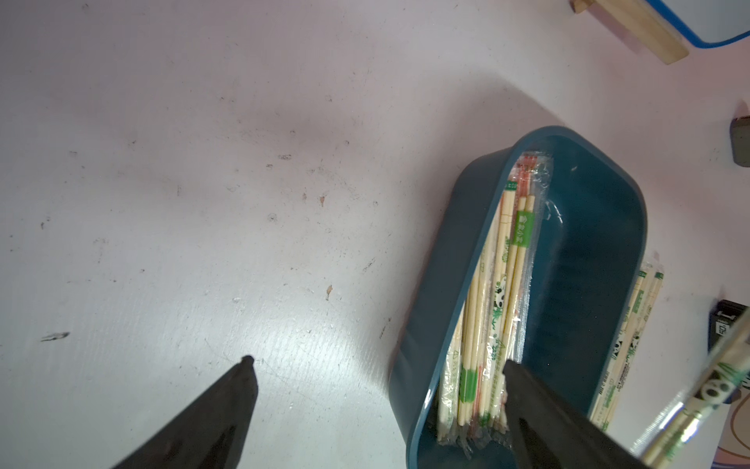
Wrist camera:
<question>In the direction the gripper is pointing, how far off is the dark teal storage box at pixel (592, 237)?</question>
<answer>The dark teal storage box at pixel (592, 237) is 153 mm ahead.</answer>
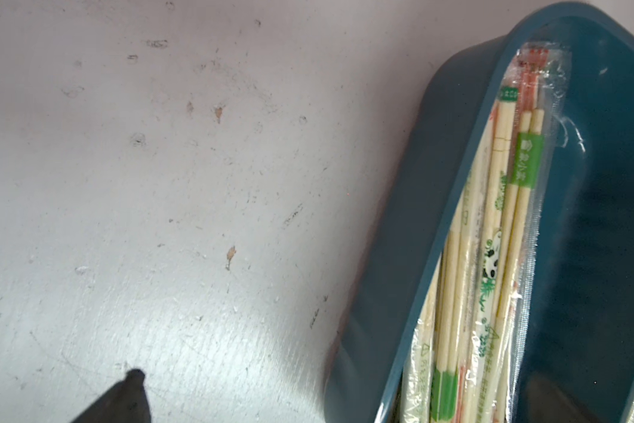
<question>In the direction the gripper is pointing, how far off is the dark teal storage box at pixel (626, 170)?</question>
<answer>The dark teal storage box at pixel (626, 170) is 164 mm ahead.</answer>
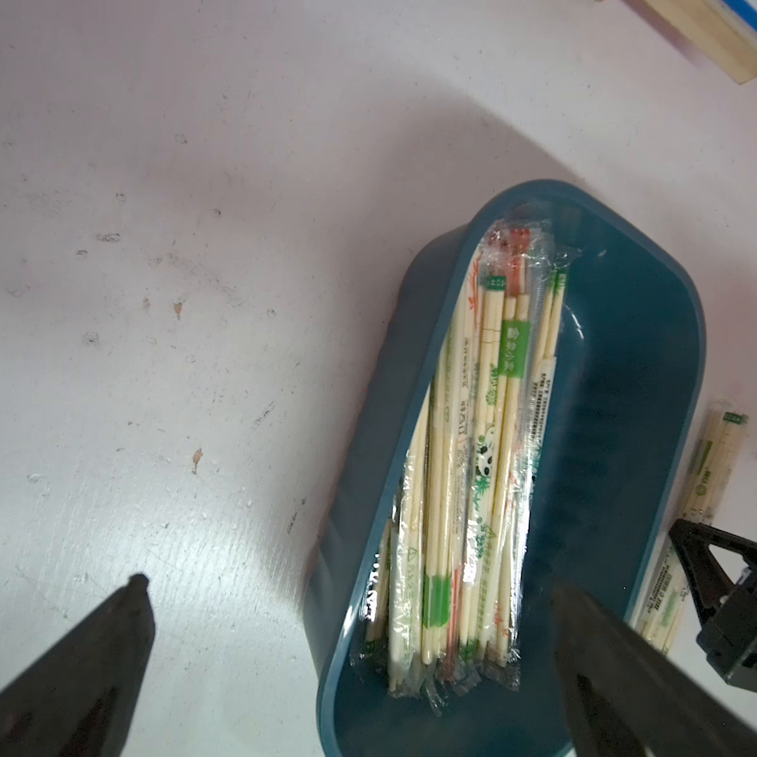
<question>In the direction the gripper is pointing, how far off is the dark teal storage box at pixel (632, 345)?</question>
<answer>The dark teal storage box at pixel (632, 345) is 163 mm ahead.</answer>
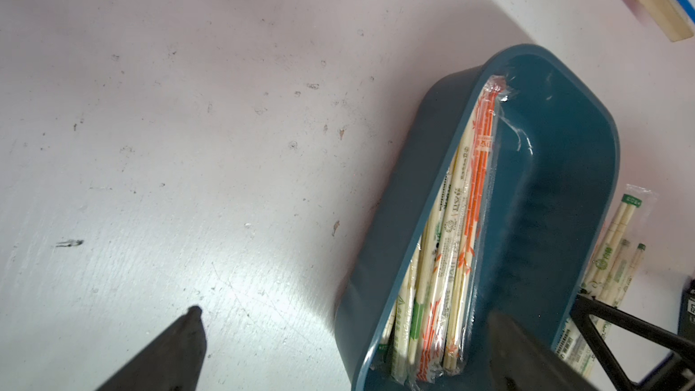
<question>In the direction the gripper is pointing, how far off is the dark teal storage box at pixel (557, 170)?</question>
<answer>The dark teal storage box at pixel (557, 170) is 171 mm ahead.</answer>
